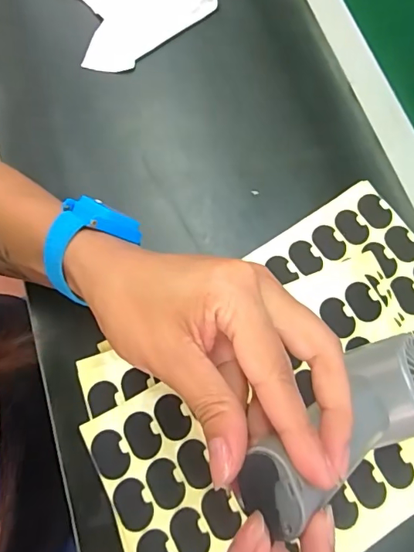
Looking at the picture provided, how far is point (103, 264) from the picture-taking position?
0.728 feet

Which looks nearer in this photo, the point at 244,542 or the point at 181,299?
the point at 244,542

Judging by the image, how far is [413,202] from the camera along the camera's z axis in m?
0.34

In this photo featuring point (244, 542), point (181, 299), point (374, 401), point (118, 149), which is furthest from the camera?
point (118, 149)

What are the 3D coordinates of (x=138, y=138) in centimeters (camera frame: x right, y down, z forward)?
(-5.6, -12.1, 39.3)

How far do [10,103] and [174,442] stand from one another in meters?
0.31

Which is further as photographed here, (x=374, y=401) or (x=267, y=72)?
(x=267, y=72)

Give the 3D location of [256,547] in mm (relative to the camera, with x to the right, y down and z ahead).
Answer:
(18, 88, 161)

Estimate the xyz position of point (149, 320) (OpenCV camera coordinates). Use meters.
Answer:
(-0.022, 0.017, 0.197)

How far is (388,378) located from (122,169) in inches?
10.10

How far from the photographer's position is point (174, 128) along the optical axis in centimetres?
39.3

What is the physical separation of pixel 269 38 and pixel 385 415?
0.34 m

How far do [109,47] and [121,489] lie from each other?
361 mm

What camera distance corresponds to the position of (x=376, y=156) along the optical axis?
36.3 cm

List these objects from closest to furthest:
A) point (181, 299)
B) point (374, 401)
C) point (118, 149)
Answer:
point (181, 299)
point (374, 401)
point (118, 149)

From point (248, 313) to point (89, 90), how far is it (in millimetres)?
313

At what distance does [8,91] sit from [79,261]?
260mm

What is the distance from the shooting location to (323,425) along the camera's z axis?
18.5 centimetres

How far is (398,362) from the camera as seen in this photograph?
259 millimetres

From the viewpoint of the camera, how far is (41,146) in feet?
1.29

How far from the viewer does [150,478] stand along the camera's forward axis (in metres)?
0.31

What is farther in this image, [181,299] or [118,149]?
[118,149]

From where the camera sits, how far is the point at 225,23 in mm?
414
